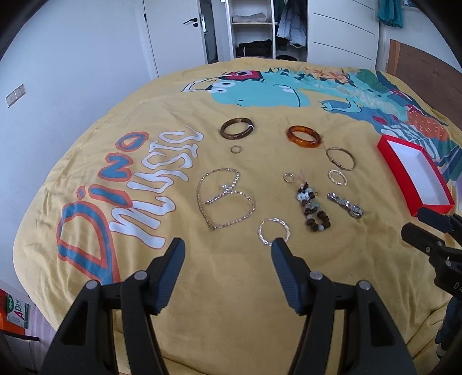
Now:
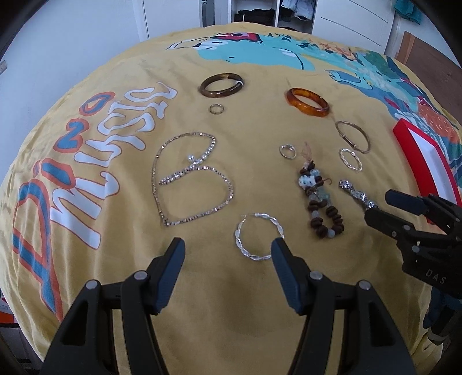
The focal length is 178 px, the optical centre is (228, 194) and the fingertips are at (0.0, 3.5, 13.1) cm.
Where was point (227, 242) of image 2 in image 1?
[253, 237]
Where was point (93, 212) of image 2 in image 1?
[153, 224]
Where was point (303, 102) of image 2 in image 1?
[300, 138]
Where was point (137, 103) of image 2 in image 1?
[173, 144]
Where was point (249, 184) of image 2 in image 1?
[264, 200]
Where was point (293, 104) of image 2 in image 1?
[292, 141]
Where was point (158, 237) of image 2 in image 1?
[208, 237]
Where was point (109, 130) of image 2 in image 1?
[156, 166]
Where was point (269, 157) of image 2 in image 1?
[277, 182]
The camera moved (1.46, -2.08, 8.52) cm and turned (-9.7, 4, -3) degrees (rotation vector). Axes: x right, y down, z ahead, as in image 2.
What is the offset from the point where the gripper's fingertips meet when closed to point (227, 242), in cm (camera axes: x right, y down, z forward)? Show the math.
Same point in image 1: (253, 237)
Lens distortion: small
Corrected for the turn = (253, 237) rotated by (9.7, -4, 3) degrees = (238, 207)
Parallax in y = 207 − 242 = -35 px
Pixels from centre = 207 − 194 = 13 px
Depth = (focal length × move down − pixels from centre × move ahead) / parallax = (178 × (-2.08) − 13 × 8.52) / (-35) = (-370.24 − 110.76) / (-35) = -481 / (-35) = 13.7 cm
Right of the camera = (x − centre x) × depth / focal length = (227 − 228) × 13.7 / 178 = -0.1 cm
Down from the camera = (y − centre y) × depth / focal length = (242 − 194) × 13.7 / 178 = 3.7 cm
Offset = (right, down, depth) − fingertips = (-0.1, 3.7, 13.7) − (0.0, 3.5, 13.1) = (-0.1, 0.2, 0.6) cm
Would the fingertips close on that exact spot? maybe
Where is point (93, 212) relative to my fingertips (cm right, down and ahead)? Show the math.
Same point in image 1: (153, 224)
Lens distortion: too large to triangulate
Depth ≈ 13.9 cm
Right of the camera ≈ -13.4 cm
Down from the camera ≈ 1.8 cm
Offset = (right, down, depth) − fingertips = (-13.4, 1.8, 13.9) − (0.0, 3.5, 13.1) = (-13.4, -1.7, 0.8) cm
Would the fingertips close on that exact spot? no
